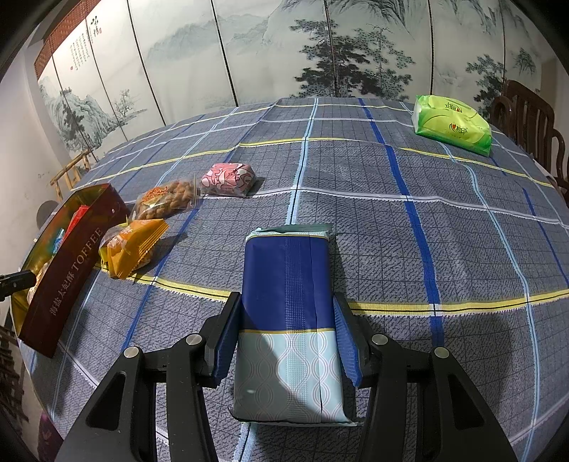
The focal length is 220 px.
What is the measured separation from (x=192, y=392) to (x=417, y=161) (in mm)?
288

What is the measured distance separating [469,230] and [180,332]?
24.4cm

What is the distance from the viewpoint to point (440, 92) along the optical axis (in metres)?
0.69

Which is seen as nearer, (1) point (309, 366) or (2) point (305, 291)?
(1) point (309, 366)

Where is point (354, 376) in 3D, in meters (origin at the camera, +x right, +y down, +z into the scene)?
(0.026, 0.051, 0.068)

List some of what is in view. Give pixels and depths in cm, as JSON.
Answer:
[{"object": "green tissue pack", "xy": [451, 123], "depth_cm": 21.7}, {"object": "flat navy-and-pale-blue pack", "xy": [287, 309], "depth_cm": 10.9}]

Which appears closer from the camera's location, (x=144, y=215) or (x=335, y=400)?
(x=335, y=400)

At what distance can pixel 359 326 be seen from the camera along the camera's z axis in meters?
0.09

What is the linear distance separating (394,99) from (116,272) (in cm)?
115.2

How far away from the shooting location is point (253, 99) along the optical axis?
91.0 cm

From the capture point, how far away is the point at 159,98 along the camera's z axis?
0.91 m

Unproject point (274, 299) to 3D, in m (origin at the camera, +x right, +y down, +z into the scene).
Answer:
(-0.006, 0.031, 0.112)

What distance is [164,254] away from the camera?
0.18 metres

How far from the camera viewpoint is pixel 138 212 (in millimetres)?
206

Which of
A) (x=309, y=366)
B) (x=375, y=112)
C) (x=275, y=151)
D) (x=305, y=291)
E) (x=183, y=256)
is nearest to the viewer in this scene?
(x=309, y=366)

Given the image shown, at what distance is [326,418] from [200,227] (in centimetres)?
17.9

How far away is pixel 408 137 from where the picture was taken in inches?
10.33

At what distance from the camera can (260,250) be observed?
0.433ft
